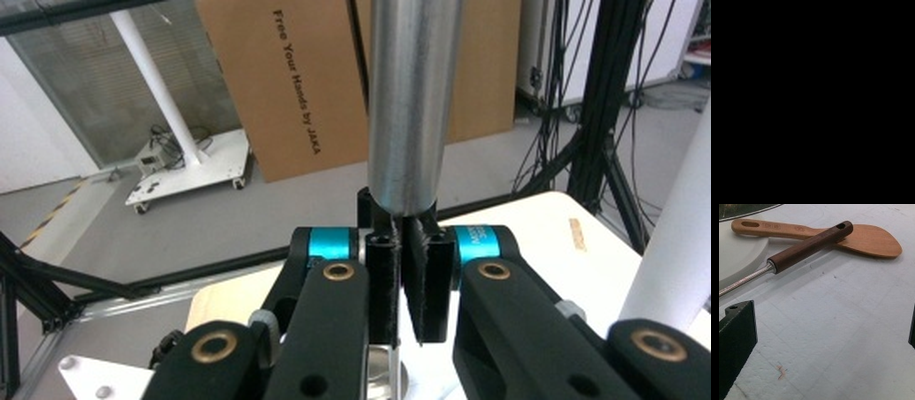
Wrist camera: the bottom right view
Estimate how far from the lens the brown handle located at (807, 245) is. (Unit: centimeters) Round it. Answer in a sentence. In this image, the depth of the brown handle located at (807, 245) is roughly 20 cm.
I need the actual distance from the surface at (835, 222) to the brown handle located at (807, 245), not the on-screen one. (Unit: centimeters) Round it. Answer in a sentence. Measured point to point, the surface at (835, 222) and the brown handle located at (807, 245) are 13 cm apart.
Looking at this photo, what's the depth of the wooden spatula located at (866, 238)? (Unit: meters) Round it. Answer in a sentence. Measured from the camera, the wooden spatula located at (866, 238) is 0.27 m away.
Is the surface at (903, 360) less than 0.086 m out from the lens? No.
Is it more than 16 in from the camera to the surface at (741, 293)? No.
